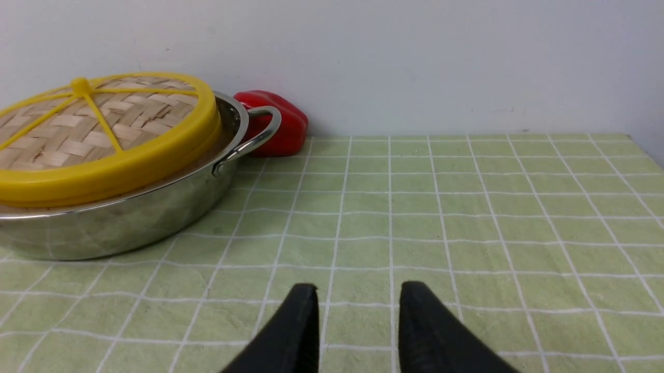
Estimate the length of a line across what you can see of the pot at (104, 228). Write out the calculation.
Physical size ≈ 24.9 cm
Edge pixels: (20, 254), (280, 119)
Size in pixels = √((280 - 20)² + (254 - 119)²) = 293 px
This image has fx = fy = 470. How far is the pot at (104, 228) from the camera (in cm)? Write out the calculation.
Depth = focal length × physical size / size in pixels = 470 × 24.9 / 293 = 39.9 cm
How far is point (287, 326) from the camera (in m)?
0.092
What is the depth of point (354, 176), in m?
0.515
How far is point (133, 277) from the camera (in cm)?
38.8
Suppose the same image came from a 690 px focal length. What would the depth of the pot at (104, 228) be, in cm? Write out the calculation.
Depth = focal length × physical size / size in pixels = 690 × 24.9 / 293 = 58.6 cm
